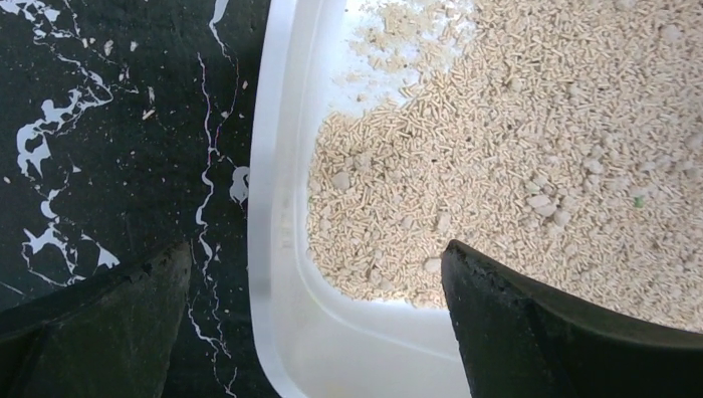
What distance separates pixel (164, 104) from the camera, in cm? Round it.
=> 21 centimeters.
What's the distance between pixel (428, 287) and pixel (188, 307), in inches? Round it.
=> 6 inches.
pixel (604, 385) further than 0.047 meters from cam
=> Yes.
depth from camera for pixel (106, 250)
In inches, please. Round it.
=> 9 inches.
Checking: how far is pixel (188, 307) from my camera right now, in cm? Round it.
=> 25 centimeters.
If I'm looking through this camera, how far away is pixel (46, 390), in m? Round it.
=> 0.07 meters.
